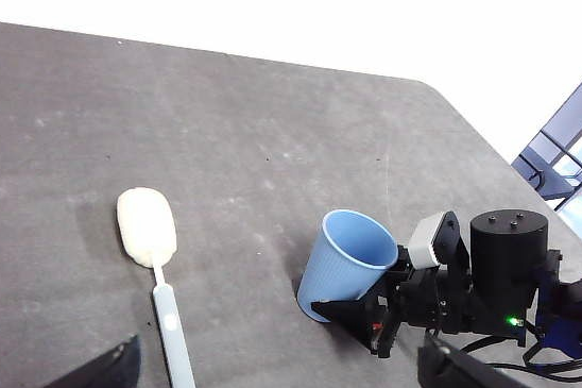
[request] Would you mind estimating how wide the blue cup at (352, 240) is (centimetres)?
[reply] Approximately 7.0 centimetres.
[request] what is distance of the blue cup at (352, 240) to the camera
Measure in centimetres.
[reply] Estimated at 52.0 centimetres.
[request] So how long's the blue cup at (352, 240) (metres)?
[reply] It's about 0.122 metres long.
